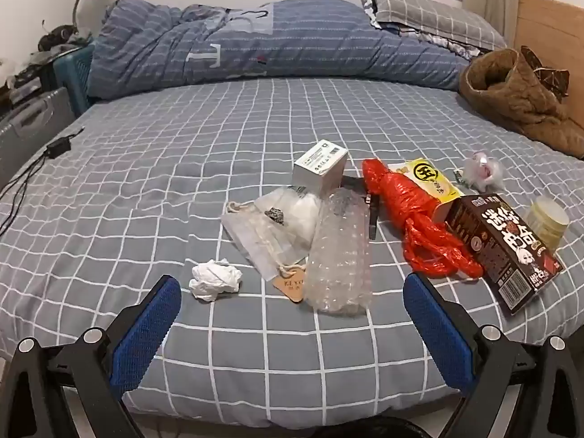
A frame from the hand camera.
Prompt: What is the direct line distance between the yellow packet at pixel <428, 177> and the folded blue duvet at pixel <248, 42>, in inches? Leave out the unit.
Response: 29.4

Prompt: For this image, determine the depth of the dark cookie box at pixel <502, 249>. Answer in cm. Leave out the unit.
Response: 22.4

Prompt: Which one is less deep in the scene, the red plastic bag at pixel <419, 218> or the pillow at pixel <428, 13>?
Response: red plastic bag

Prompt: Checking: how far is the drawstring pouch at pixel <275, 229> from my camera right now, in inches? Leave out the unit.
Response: 11.8

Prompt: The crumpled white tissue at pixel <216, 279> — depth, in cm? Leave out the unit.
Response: 24.4

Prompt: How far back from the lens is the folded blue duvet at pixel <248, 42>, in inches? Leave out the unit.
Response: 32.3

